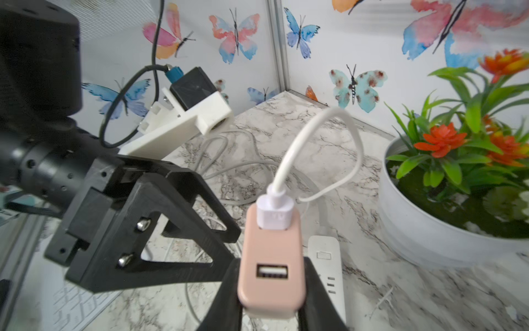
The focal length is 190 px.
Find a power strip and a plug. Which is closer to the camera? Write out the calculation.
Power strip: pixel (324, 246), depth ≈ 24.2 cm
Plug: pixel (274, 203), depth ≈ 7.3 cm
Compare the depths: 7.3 < 24.2
Answer: plug
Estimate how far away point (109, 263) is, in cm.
9.3
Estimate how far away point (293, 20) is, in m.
0.510
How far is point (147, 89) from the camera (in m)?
0.486
